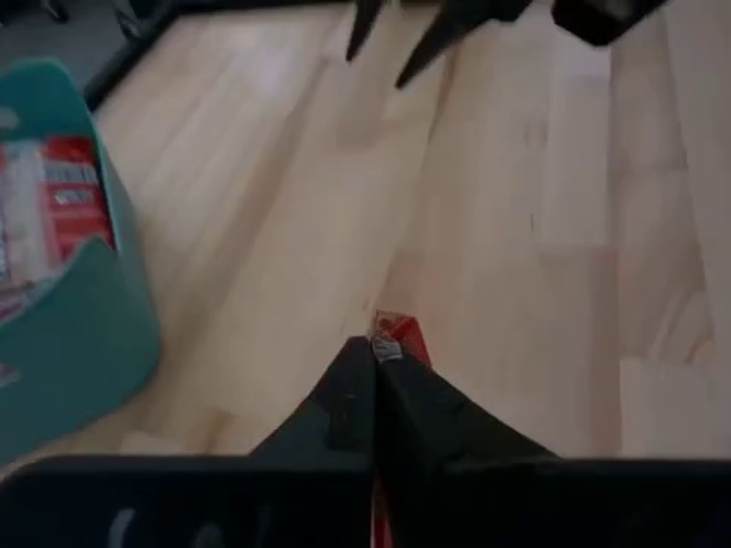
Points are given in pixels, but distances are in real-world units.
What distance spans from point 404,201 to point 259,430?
19.9cm

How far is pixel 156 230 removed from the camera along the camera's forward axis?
15.81 inches

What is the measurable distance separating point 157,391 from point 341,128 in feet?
0.91

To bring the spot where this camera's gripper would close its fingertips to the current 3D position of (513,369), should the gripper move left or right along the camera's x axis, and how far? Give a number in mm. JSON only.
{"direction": "right", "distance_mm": 81}

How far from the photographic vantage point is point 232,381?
30.1cm

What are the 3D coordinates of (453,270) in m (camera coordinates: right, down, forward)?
(0.058, -0.003, 0.335)

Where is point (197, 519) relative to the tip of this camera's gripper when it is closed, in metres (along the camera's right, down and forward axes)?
(-0.014, -0.003, -0.076)

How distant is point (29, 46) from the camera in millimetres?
3029

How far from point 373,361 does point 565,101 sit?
404mm

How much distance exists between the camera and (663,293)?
30.2 cm

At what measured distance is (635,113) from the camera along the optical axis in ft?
1.32

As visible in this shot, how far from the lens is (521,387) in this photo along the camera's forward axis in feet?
0.91

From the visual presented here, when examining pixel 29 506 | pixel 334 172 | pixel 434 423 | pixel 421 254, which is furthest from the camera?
pixel 334 172

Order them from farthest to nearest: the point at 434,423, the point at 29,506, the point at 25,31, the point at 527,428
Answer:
the point at 25,31, the point at 527,428, the point at 434,423, the point at 29,506

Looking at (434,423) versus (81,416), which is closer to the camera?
(434,423)

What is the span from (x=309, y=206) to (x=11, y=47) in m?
3.80

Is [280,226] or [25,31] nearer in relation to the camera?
[280,226]

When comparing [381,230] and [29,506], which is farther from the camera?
[381,230]

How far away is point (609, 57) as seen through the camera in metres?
0.45

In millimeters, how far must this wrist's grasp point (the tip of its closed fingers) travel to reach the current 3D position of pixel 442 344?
197

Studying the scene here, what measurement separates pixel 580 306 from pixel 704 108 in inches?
8.48

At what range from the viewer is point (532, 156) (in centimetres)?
39.1

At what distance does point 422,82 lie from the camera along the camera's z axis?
0.47m

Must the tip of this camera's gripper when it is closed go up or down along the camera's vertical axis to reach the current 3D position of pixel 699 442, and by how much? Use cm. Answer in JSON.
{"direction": "down", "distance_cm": 6.2}

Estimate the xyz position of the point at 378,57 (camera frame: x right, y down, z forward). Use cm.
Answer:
(1.2, -22.5, 51.5)

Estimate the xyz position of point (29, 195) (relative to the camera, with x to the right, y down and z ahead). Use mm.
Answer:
(-214, -50, 297)

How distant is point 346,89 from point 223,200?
175mm
